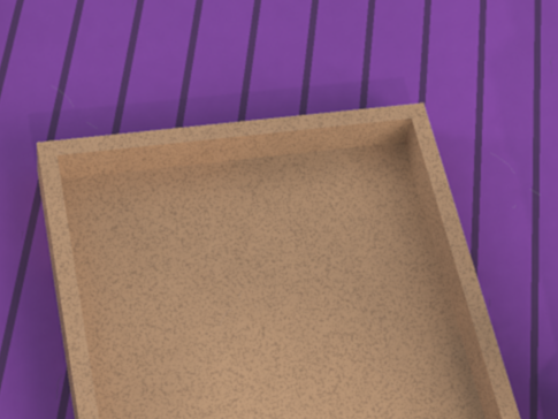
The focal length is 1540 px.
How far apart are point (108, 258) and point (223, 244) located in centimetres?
4.8

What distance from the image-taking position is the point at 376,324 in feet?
2.056

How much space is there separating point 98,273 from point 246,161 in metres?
0.083

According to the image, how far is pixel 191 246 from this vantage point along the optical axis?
0.635m

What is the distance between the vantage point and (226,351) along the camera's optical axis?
61.2 centimetres

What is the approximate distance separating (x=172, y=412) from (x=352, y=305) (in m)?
0.088

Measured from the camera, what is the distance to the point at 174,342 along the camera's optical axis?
0.611 metres

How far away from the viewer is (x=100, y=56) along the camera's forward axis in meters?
0.684

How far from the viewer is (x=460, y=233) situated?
633 millimetres

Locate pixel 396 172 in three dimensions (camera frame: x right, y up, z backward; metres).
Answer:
(0.051, 0.016, -0.667)

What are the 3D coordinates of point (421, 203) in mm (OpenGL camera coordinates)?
(61, 3, -660)

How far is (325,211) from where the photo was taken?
652 mm

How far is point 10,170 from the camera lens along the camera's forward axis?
647mm

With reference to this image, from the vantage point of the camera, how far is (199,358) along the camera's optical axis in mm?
609

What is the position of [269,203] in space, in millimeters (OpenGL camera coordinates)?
(-4, 3, -651)
